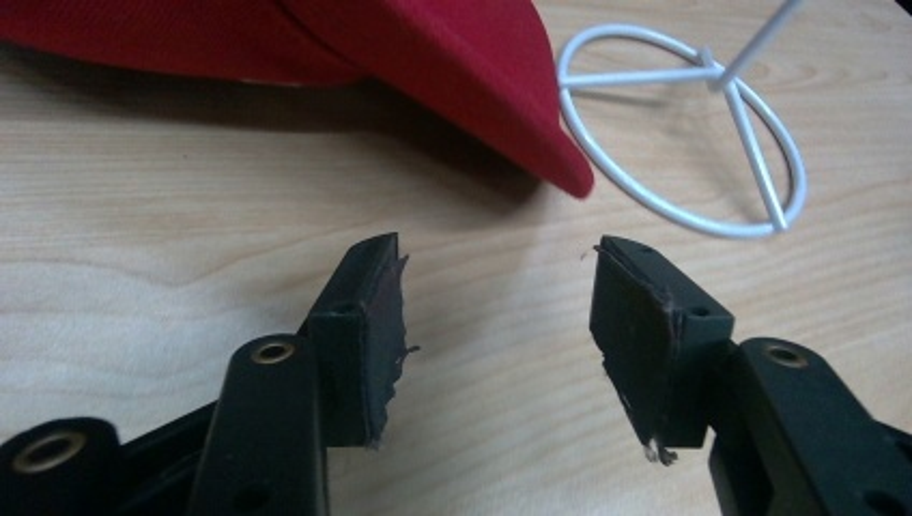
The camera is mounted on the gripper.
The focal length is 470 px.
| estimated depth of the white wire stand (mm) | 246 |
